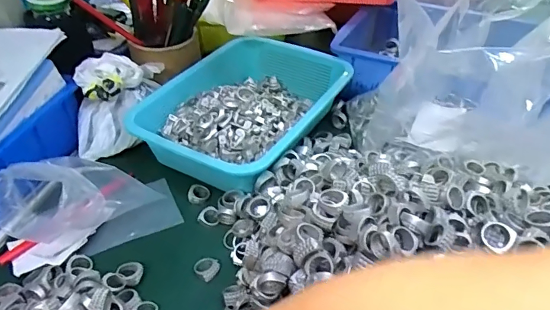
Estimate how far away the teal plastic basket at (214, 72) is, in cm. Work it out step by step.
Opposite edges: (124, 124), (352, 67)
True size ≈ 29.4 cm
Size in the image = √((352 − 124)² + (124 − 67)²) = 235 px
Focal length ≈ 450 px
Depth = focal length × true size / size in the image = 450 × 29.4 / 235 = 56.3 cm
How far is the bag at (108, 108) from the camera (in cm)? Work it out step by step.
Opposite edges: (110, 53), (110, 156)
True size ≈ 13.5 cm
Size in the image = 156 − 53 = 103 px
Depth = focal length × true size / size in the image = 450 × 13.5 / 103 = 59.0 cm
